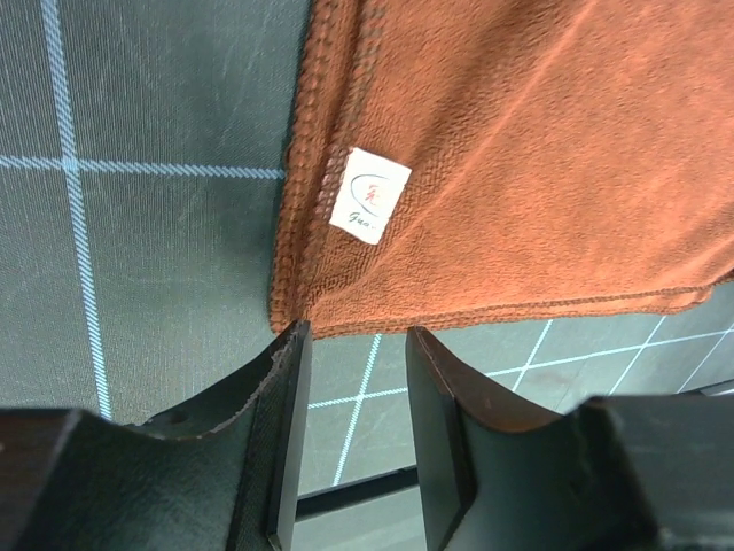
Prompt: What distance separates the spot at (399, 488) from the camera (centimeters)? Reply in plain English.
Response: Looking through the camera, the spot at (399, 488) is about 28.1 centimeters away.

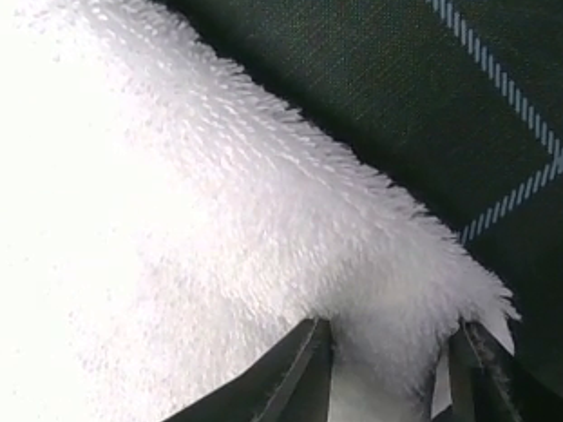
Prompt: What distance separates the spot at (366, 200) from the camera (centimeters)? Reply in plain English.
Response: Looking through the camera, the spot at (366, 200) is about 14.1 centimeters away.

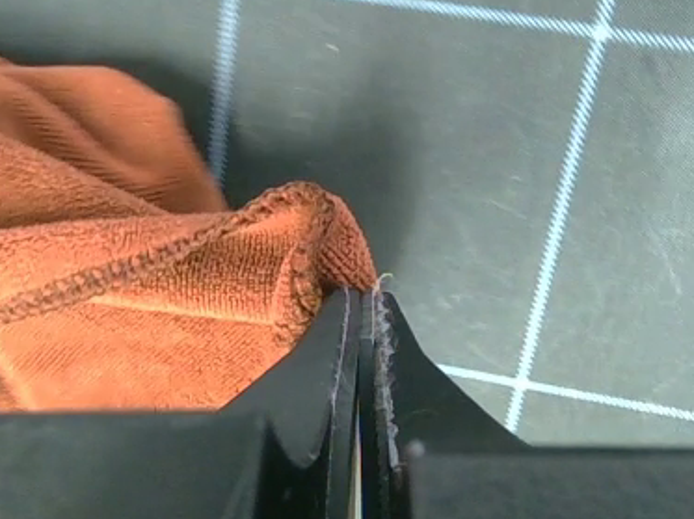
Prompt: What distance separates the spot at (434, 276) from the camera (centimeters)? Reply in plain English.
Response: Looking through the camera, the spot at (434, 276) is about 22.4 centimeters away.

